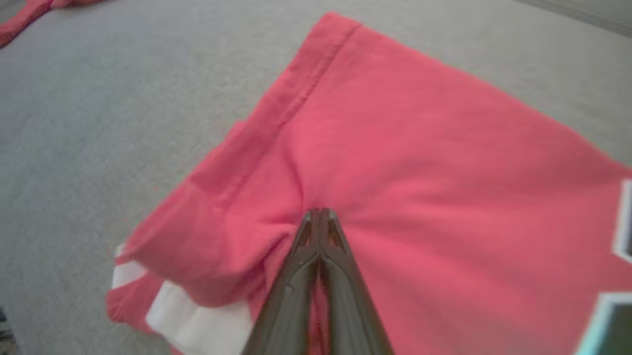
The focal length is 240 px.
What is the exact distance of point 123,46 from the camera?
0.643 feet

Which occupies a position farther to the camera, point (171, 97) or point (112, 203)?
point (171, 97)

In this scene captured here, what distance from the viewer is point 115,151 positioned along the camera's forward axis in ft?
0.473

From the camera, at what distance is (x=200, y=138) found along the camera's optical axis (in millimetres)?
140

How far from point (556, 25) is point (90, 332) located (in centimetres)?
35.7

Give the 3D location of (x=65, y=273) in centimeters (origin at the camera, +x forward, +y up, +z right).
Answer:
(11.7, -3.8, -12.6)

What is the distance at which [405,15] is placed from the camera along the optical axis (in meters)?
0.184

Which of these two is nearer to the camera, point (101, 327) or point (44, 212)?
point (101, 327)

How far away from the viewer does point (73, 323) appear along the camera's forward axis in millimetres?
107

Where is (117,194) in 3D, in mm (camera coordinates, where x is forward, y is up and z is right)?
(131, 2, -109)

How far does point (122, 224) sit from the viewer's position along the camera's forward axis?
0.402ft

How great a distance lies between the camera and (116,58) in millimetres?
188

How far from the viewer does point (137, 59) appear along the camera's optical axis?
0.184m

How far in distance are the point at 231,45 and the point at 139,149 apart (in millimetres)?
101

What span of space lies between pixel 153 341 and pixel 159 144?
0.340 feet

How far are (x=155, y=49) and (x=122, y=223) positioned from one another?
0.149 metres

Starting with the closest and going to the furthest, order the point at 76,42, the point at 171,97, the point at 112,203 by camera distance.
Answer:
the point at 112,203
the point at 171,97
the point at 76,42

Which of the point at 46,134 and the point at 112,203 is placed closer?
the point at 112,203

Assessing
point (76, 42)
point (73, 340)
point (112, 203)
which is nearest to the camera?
point (73, 340)

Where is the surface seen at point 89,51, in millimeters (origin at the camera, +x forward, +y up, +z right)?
(199, 126, -196)

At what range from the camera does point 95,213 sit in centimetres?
12.8

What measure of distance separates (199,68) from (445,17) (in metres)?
0.186
